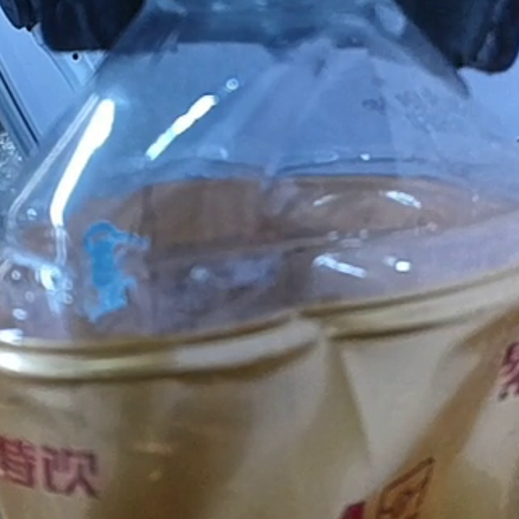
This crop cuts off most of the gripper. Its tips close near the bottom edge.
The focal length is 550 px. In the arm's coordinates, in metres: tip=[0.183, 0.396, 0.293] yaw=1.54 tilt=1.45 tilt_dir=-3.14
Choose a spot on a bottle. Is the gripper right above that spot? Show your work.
Bottle: at (248, 330)
Spot straight below the gripper: (288, 495)
Offset right in the picture ≈ 0.013 m (as if seen from straight overhead; perspective puts the point's pixel left of the landing spot)
Offset up in the picture ≈ -0.016 m (as if seen from straight overhead; perspective puts the point's pixel above the landing spot)
Picture right, in the arm's axes = (cos(yaw), sin(yaw)) = (cos(1.54), sin(1.54)) = (0.031, 1.000)
Picture up, in the arm's axes = (-sin(yaw), cos(yaw)) = (-1.000, 0.031)
Move = offset right × picture right + offset up × picture up = 0.013 × (0.031, 1.000) + (-0.016) × (-1.000, 0.031) = (0.016, 0.013) m
New position = tip + move = (0.183, 0.396) + (0.016, 0.013) = (0.199, 0.409) m
Distance to move = √(0.016² + 0.013²) = 0.021 m
Lined up (within 0.02 m)? 0.021 ≥ 0.02, so no
